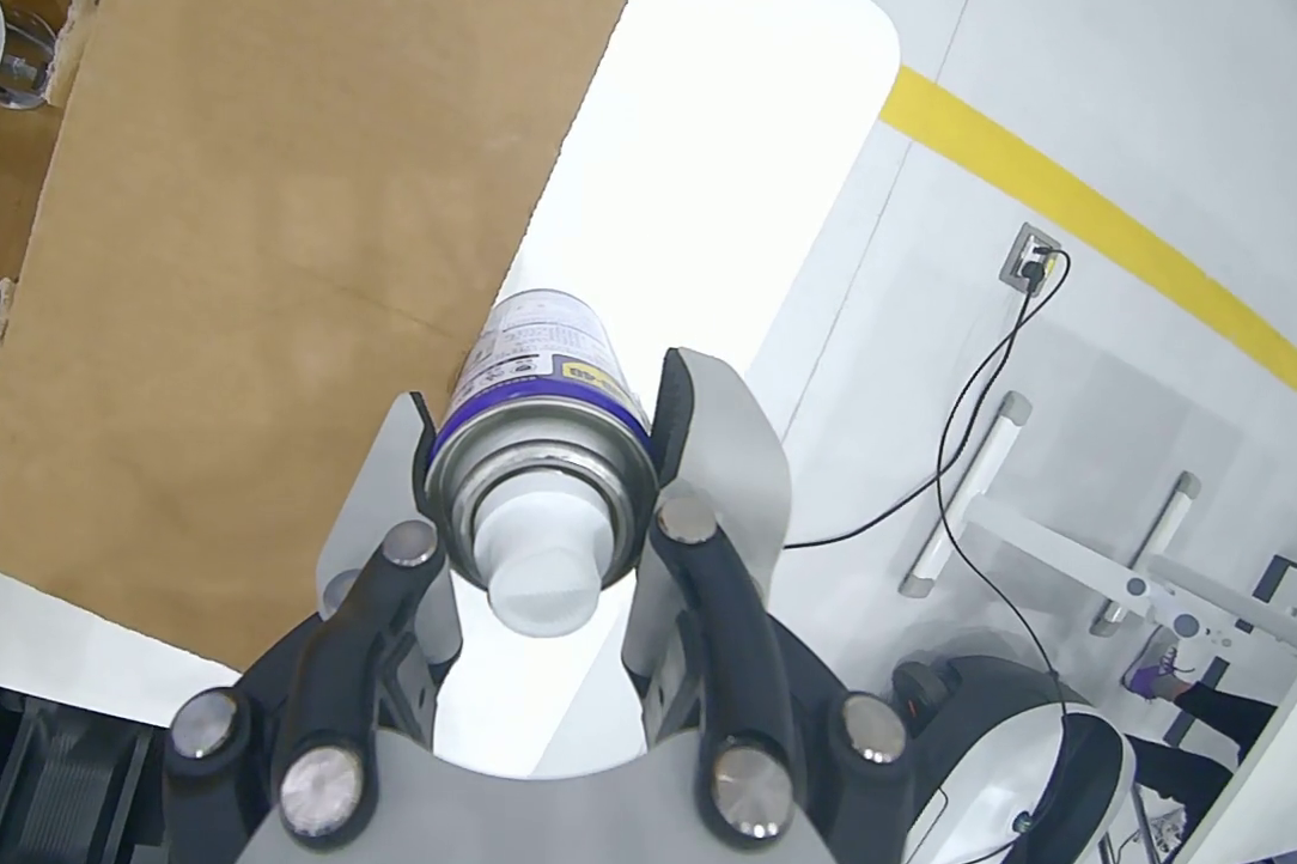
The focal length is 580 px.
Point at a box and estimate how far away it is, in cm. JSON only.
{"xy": [323, 66], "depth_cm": 15.3}
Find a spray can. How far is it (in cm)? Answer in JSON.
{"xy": [541, 474], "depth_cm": 9.7}
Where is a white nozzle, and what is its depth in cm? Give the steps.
Position in the image: (541, 530)
Opposite edges: (543, 469), (543, 636)
Size in the image = 636 - 469 = 167 px
Physical size ~ 2.5 cm
Depth = focal length * physical size / size in the image = 580 * 2.5 / 167 = 8.7 cm
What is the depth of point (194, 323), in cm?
16.7
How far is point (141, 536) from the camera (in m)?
0.182
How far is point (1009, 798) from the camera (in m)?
1.109
